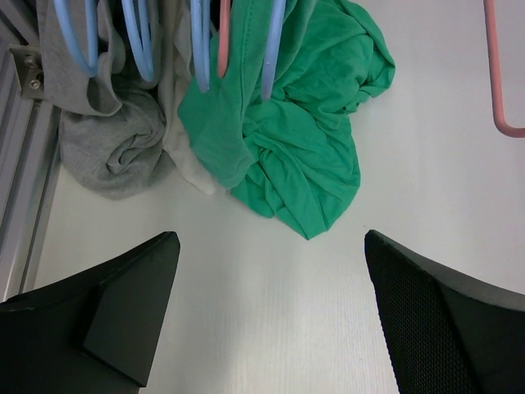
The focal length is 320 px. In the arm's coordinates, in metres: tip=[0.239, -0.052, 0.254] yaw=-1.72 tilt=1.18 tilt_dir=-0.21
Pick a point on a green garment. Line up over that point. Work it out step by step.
Green garment: at (283, 153)
Going straight down, the gripper lands at: (241, 275)
Offset right in the image ~ 0.045 m
Offset up in the image ~ 0.141 m
Image right, in the arm's axes = (cos(yaw), sin(yaw)) = (cos(-1.72), sin(-1.72)) = (-0.149, -0.989)
Image up, in the arm's axes = (-sin(yaw), cos(yaw)) = (0.989, -0.149)
Move = offset right * image right + offset up * image up = 0.045 * (-0.149, -0.989) + 0.141 * (0.989, -0.149) = (0.133, -0.066) m
New position = tip + move = (0.239, -0.052) + (0.133, -0.066) = (0.372, -0.118) m
Distance to move = sqrt(0.133**2 + (-0.066)**2) = 0.148 m
Lined up already (within 0.02 m)? 0.148 >= 0.02, so no
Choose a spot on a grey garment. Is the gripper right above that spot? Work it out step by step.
Grey garment: at (113, 153)
Going straight down, the gripper lands at: (241, 275)
Offset right in the image ~ -0.148 m
Offset up in the image ~ 0.126 m
Image right, in the arm's axes = (cos(yaw), sin(yaw)) = (cos(-1.72), sin(-1.72)) = (-0.149, -0.989)
Image up, in the arm's axes = (-sin(yaw), cos(yaw)) = (0.989, -0.149)
Move = offset right * image right + offset up * image up = -0.148 * (-0.149, -0.989) + 0.126 * (0.989, -0.149) = (0.147, 0.128) m
New position = tip + move = (0.239, -0.052) + (0.147, 0.128) = (0.386, 0.076) m
Distance to move = sqrt(0.147**2 + 0.128**2) = 0.195 m
Lined up (within 0.02 m)? 0.195 >= 0.02, so no
